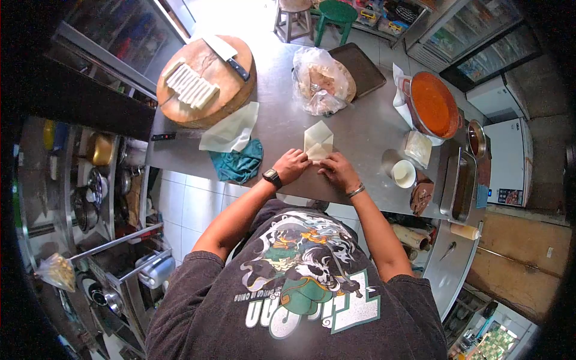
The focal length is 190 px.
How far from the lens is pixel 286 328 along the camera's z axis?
0.167 meters

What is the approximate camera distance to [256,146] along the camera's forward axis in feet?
1.951

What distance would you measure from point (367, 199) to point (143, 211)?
4.876ft

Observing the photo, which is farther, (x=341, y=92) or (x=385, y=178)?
(x=385, y=178)

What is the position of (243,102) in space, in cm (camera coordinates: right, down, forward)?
(-17.6, -27.5, 58.5)

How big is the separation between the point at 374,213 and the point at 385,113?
393 mm

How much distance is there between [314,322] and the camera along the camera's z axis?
0.591 ft

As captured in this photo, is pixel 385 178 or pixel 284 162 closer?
pixel 284 162

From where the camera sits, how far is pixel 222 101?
0.511 meters

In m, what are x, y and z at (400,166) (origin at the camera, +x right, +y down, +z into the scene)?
(0.363, -0.051, 0.558)

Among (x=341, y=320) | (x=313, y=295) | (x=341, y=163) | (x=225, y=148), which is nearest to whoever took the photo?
(x=341, y=320)

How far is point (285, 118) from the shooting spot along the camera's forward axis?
0.601 m

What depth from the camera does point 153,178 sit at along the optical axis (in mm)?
1284

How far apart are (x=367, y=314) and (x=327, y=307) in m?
0.058

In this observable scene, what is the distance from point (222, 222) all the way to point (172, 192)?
1291 millimetres

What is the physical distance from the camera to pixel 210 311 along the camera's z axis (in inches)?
6.74

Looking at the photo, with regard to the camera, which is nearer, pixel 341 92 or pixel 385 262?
pixel 385 262

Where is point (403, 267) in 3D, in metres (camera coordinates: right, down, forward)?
(0.266, 0.211, 0.356)

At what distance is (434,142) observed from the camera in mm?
588

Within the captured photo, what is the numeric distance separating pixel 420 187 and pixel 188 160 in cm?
87.7

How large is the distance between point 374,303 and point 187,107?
71.0cm

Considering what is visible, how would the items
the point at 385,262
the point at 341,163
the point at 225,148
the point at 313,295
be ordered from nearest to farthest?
the point at 313,295 → the point at 385,262 → the point at 341,163 → the point at 225,148

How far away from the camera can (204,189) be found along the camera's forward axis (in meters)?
1.337
